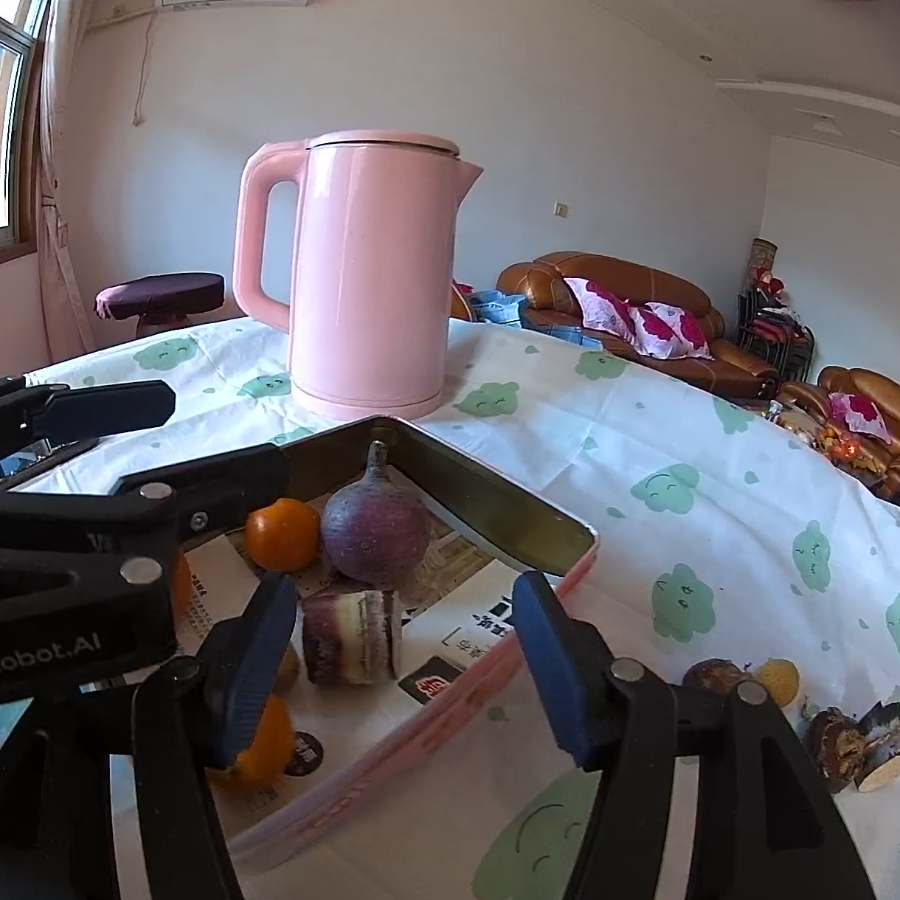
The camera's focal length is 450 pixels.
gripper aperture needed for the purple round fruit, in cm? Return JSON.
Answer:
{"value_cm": 4.7}
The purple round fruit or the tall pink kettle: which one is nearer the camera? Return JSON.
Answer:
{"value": "purple round fruit"}
